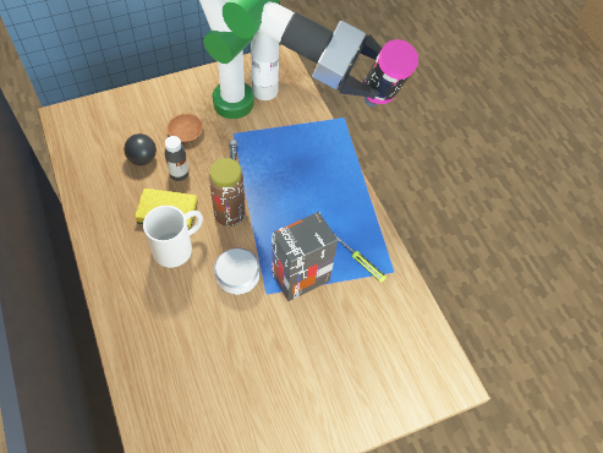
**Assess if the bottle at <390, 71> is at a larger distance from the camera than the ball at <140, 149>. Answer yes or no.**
No

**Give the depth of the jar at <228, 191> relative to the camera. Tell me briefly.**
112.0 centimeters.

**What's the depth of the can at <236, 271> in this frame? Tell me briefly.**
Looks like 113.9 centimeters.

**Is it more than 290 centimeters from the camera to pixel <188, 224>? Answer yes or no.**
No

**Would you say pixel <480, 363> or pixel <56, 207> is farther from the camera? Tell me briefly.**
pixel <480, 363>

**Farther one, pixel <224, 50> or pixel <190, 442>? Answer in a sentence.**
Pixel <224, 50> is further away.

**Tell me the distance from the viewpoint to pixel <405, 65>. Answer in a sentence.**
The depth is 100.3 centimeters.

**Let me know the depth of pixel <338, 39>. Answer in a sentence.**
The camera is 104.9 centimeters from pixel <338, 39>.

